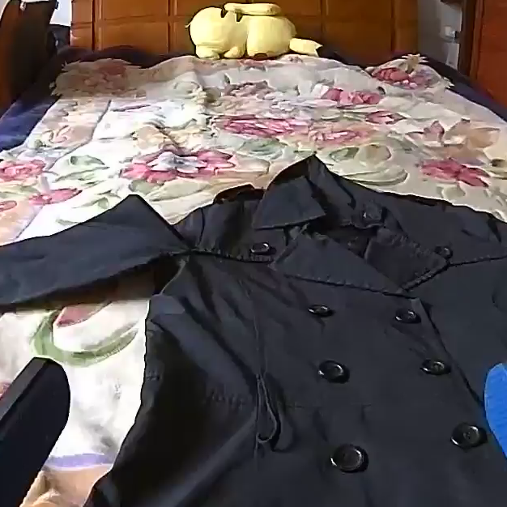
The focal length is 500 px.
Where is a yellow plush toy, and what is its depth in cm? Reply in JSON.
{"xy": [236, 30], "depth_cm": 162.9}
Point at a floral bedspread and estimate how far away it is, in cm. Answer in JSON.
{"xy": [177, 132], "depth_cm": 104.7}
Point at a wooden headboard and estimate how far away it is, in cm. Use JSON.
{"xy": [358, 4], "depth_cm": 186.8}
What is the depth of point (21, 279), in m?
0.501
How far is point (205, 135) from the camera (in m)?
1.022
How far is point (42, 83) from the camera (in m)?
1.385
